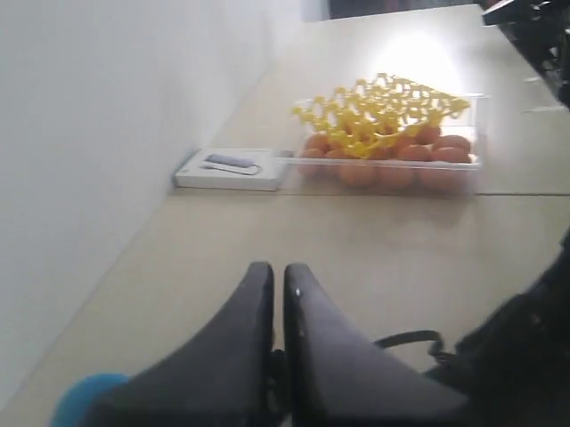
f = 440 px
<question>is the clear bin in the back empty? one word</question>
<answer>No</answer>
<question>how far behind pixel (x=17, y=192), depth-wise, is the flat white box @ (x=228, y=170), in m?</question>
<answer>The flat white box @ (x=228, y=170) sits 0.288 m further back.</answer>
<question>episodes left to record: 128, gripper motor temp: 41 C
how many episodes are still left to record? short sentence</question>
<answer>There are 128 episodes left to record.</answer>
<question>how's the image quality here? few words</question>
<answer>Hazy, soft and a bit blurry</answer>
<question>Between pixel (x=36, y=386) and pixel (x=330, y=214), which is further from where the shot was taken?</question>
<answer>It's pixel (x=330, y=214).</answer>
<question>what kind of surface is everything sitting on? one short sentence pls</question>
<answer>Everything is on a smooth beige tabletop.</answer>
